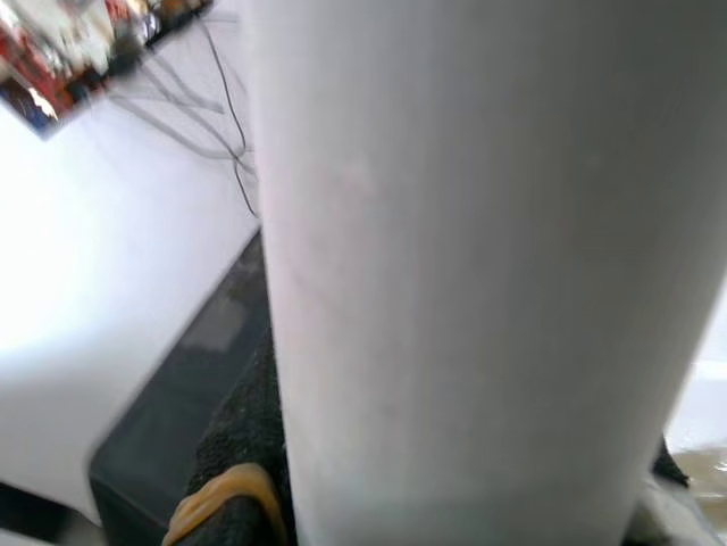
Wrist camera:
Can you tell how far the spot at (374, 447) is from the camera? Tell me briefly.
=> 5.8 cm or so.
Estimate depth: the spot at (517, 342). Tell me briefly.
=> About 4.9 cm.
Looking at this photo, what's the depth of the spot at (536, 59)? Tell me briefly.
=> 4.1 cm or so.
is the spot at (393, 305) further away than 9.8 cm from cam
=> no
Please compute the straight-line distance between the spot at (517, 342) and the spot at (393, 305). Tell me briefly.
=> Looks like 1.4 cm.
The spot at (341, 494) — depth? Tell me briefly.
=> 6.3 cm or so.
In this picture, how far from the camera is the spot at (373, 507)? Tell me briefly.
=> Maybe 6.2 cm.
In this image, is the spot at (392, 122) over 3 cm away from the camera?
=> yes
